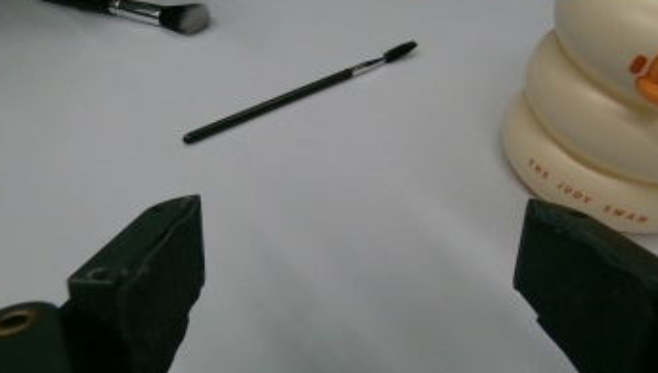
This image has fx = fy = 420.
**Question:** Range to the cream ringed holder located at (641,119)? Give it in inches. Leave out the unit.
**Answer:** 6.0

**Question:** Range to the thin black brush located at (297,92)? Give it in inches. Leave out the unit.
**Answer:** 10.0

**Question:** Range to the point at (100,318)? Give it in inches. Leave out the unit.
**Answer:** 2.4

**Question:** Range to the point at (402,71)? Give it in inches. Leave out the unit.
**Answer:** 10.9

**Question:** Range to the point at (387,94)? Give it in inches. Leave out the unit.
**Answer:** 10.2

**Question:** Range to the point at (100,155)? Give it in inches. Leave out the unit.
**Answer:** 8.8

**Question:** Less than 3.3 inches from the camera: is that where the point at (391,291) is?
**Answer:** no

